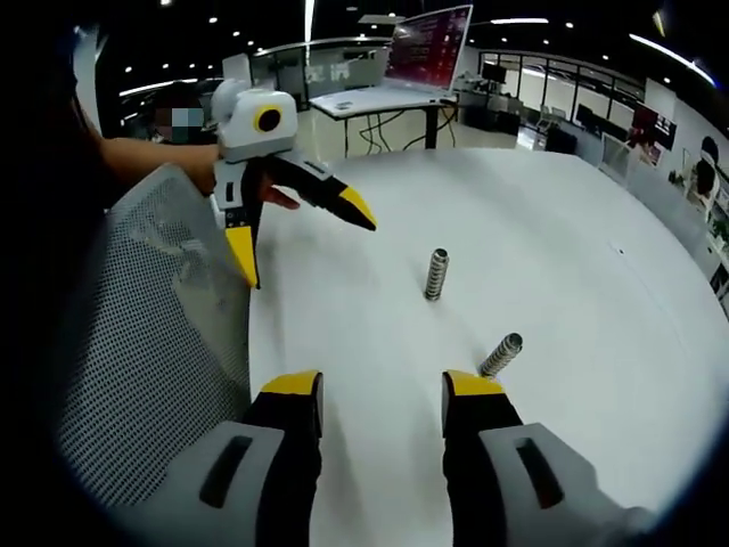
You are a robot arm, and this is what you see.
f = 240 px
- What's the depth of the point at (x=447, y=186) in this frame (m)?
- The camera sees the point at (x=447, y=186) at a depth of 0.412 m.
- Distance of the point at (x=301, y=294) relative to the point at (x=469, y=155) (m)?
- The straight-line distance between the point at (x=469, y=155) and the point at (x=301, y=294) is 0.553 m.
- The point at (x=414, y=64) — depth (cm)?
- The distance between the lens and the point at (x=414, y=64) is 43.7 cm.
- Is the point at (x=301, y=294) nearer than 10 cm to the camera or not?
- Nope.
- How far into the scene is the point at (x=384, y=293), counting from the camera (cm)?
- In camera coordinates, the point at (x=384, y=293) has a depth of 24.2 cm.
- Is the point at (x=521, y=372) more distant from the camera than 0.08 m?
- Yep.
